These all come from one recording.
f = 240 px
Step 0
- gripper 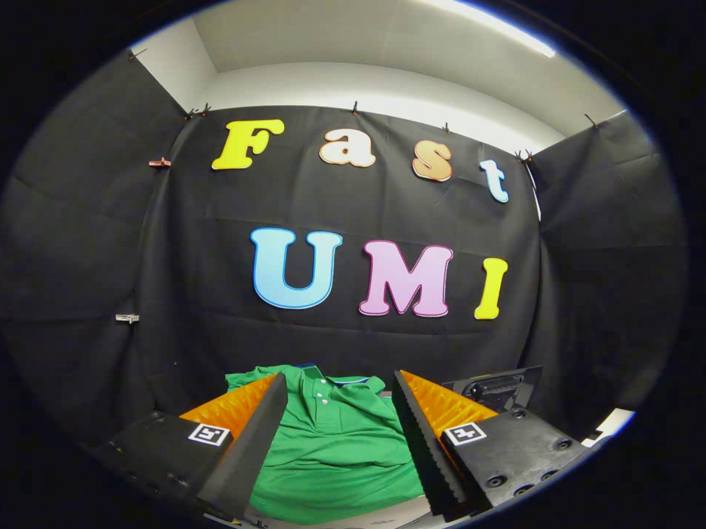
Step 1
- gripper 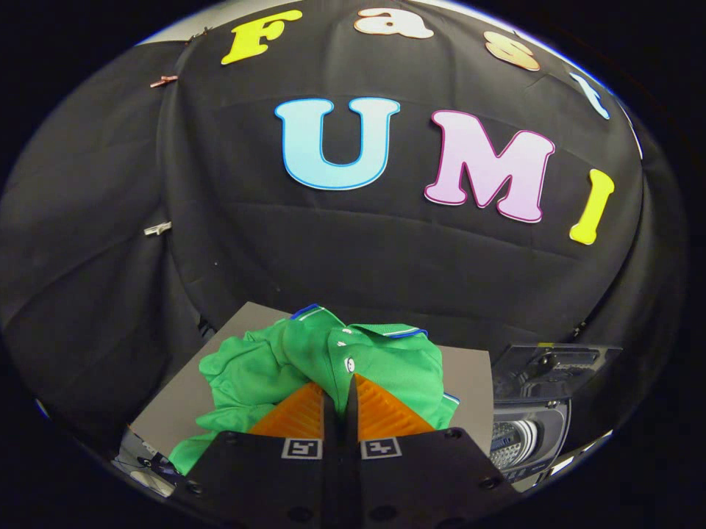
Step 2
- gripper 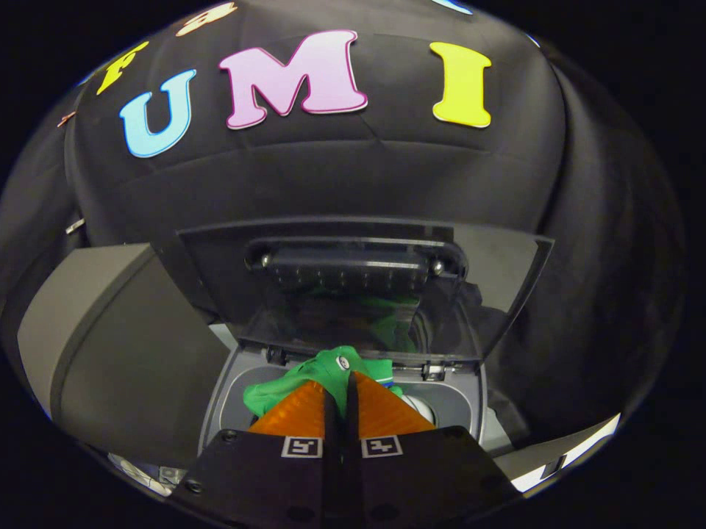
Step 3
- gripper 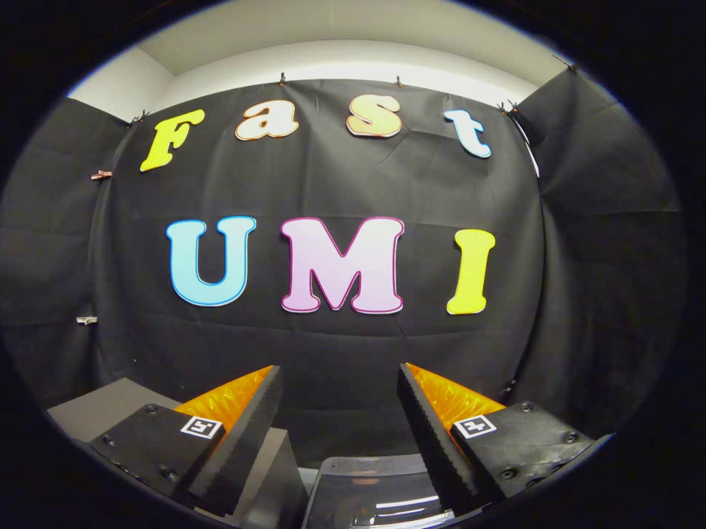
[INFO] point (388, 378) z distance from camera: 74.5 centimetres
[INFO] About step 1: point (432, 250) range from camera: 67.3 centimetres
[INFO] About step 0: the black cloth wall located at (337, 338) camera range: 96.7 centimetres
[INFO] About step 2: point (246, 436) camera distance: 6.1 centimetres
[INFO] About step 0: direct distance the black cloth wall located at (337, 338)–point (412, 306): 36.0 centimetres
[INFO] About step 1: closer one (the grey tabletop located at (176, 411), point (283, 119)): the grey tabletop located at (176, 411)
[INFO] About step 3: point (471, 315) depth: 77.8 centimetres
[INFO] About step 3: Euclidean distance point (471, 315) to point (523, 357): 41.0 centimetres
